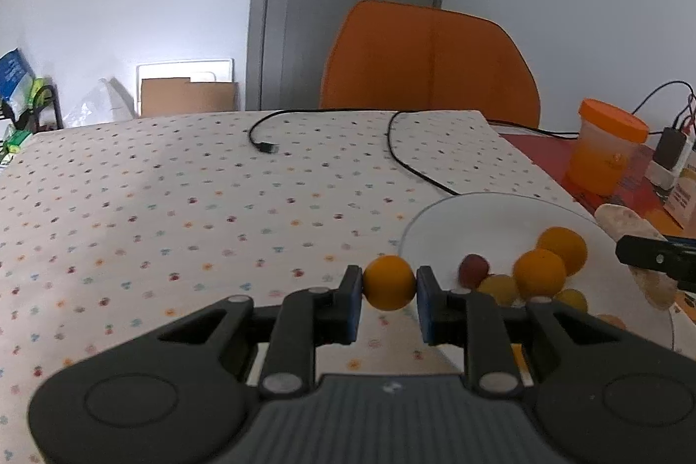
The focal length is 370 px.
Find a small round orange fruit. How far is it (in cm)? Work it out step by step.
Position in the image: (388, 280)
Edge pixels: (389, 255), (389, 310)
Size in pixels = 310 - 255 = 55 px
Actual size: about 2.3 cm
Depth = focal length * actual size / size in pixels = 370 * 2.3 / 55 = 15.5 cm
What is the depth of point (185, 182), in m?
0.313
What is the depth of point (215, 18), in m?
1.355
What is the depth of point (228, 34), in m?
1.413
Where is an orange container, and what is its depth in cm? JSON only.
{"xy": [611, 134], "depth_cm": 40.1}
